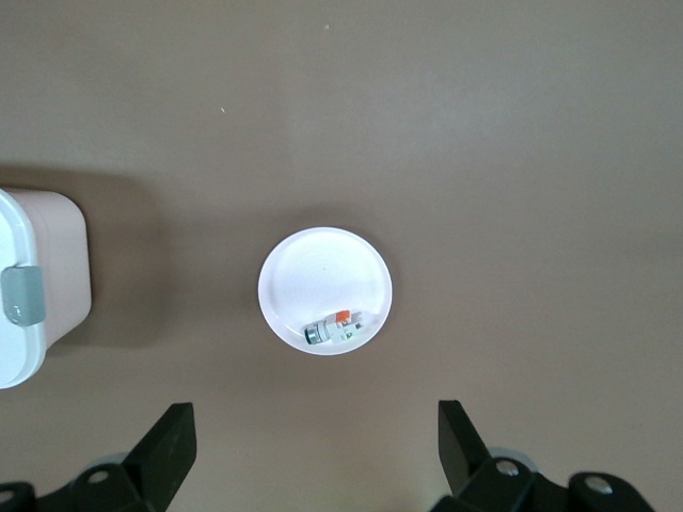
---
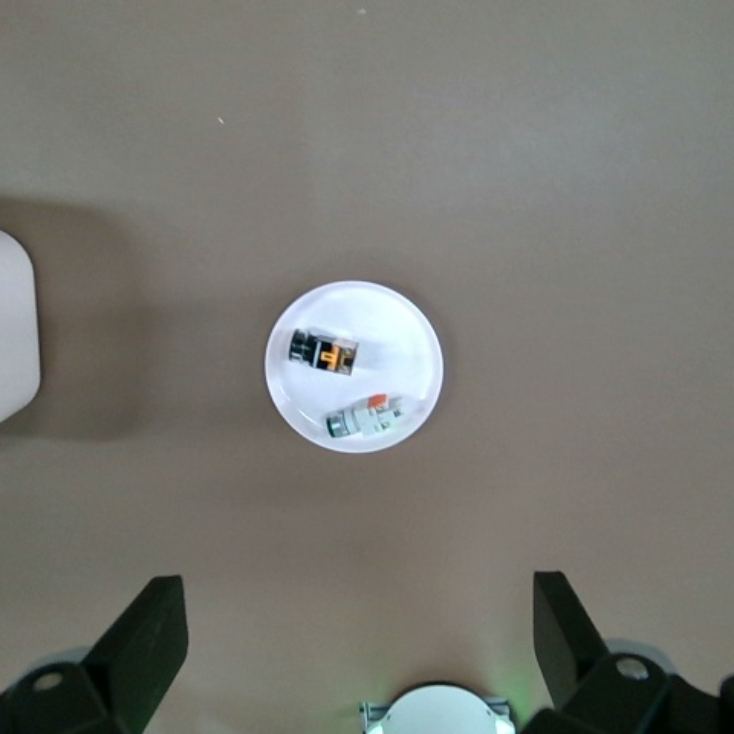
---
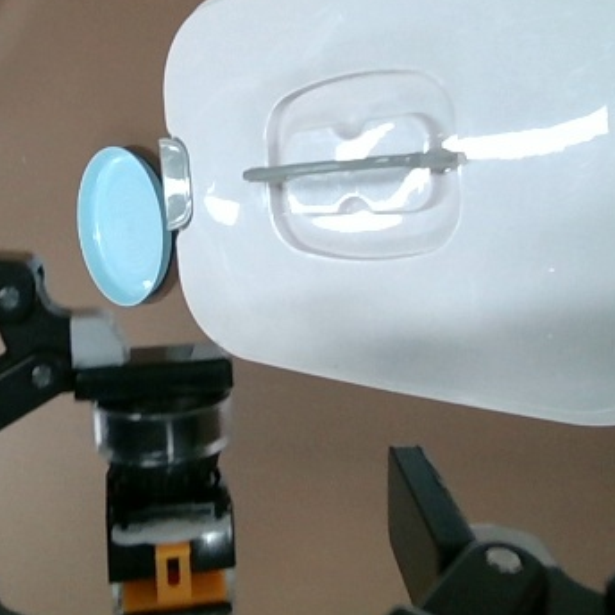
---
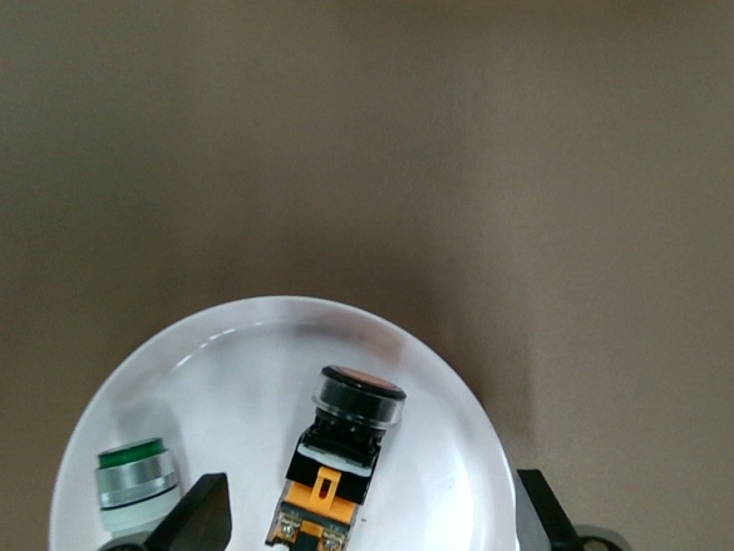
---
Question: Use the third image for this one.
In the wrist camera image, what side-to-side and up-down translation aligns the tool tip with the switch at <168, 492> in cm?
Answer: 0.3 centimeters left; 0.5 centimeters down

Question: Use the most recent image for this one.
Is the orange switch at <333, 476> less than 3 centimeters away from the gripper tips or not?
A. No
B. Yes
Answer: B

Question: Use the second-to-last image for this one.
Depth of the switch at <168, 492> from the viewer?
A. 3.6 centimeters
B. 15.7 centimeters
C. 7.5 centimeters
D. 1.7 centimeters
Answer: B

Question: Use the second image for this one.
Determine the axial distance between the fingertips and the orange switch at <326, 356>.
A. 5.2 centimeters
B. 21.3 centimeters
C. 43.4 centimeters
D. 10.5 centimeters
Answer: C

